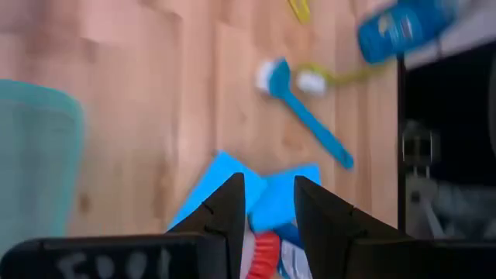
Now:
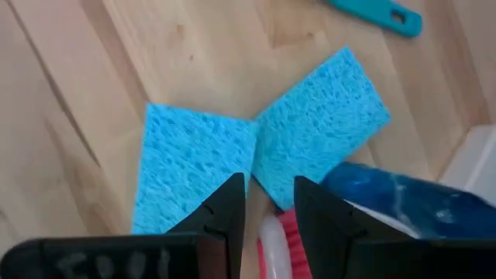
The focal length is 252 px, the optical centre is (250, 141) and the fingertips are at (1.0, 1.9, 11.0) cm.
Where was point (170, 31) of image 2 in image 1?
[240, 116]
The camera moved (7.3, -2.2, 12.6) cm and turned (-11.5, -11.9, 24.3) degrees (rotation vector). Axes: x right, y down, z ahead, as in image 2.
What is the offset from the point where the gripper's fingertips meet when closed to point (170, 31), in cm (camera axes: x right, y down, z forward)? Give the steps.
In image 1: (240, 116)
Lens distortion: small
With the camera's turn undone = (240, 116) rotated by (11.5, 11.9, -24.3) degrees = (271, 60)
Shift in x = 271 - 170 = 101 px
Pixels from centre = 271 - 250 = 21 px
Depth = (focal length · move right - pixels from centre · move ahead) / shift = (252 · 7.3 - 21 · 12.6) / 101 = (1839.6 - 264.6) / 101 = 1575 / 101 = 15.6 cm
Right of the camera = (x - centre x) · depth / focal length = (170 - 250) · 15.6 / 252 = -5.0 cm
Down from the camera = (y - centre y) · depth / focal length = (31 - 141) · 15.6 / 252 = -6.8 cm
Offset = (right, down, depth) - fingertips = (-5.0, -6.8, 15.6) - (1.0, 1.9, 11.0) = (-6.0, -8.7, 4.6) cm
Between the fingers? no
